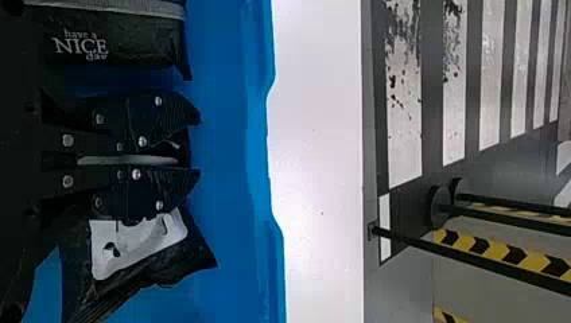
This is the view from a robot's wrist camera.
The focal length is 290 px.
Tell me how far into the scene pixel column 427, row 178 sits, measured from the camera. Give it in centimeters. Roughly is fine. Somewhere near 195 centimeters.
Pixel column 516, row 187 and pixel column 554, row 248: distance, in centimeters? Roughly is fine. Just about 164 centimeters.
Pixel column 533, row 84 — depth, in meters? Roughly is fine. About 3.19 meters.
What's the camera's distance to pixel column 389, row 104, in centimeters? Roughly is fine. About 162 centimeters.
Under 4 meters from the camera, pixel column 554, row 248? Yep.
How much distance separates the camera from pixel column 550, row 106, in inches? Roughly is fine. I'd say 144 inches.
